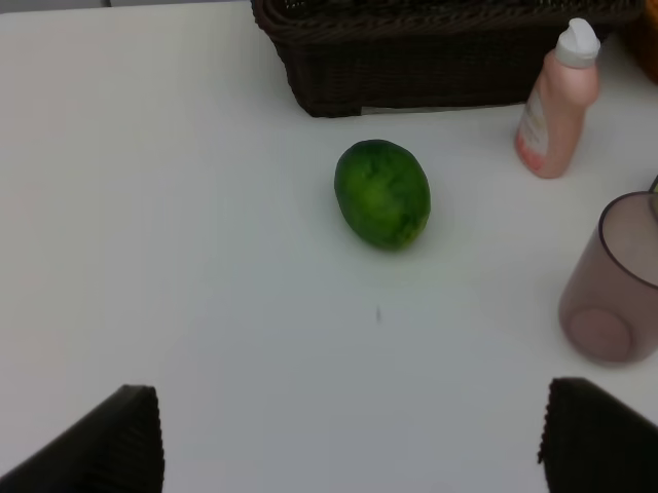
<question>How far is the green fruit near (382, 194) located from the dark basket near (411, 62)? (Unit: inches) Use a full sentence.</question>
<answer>Between the green fruit near (382, 194) and the dark basket near (411, 62), the distance is 5.1in.</answer>
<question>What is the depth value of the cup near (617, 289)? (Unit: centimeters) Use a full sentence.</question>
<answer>From the viewpoint of this photo, the cup near (617, 289) is 33.7cm away.</answer>
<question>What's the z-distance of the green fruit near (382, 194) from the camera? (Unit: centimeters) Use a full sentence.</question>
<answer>The camera is separated from the green fruit near (382, 194) by 42.0cm.</answer>
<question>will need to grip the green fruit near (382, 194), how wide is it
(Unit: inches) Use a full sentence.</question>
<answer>To grasp the green fruit near (382, 194), the gripper must open about 2.5in.</answer>
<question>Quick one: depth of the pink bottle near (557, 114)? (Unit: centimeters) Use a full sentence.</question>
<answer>The range from the camera to the pink bottle near (557, 114) is 44.5cm.</answer>
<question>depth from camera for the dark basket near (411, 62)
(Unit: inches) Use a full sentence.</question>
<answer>Seen from the camera, the dark basket near (411, 62) lies at a depth of 19.1in.</answer>
